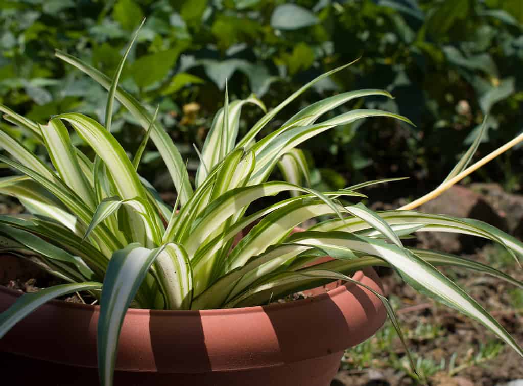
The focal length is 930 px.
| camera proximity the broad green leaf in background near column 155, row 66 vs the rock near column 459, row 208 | broad green leaf in background |
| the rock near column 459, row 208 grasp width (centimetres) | 10.4 |
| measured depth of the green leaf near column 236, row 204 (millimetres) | 661 |
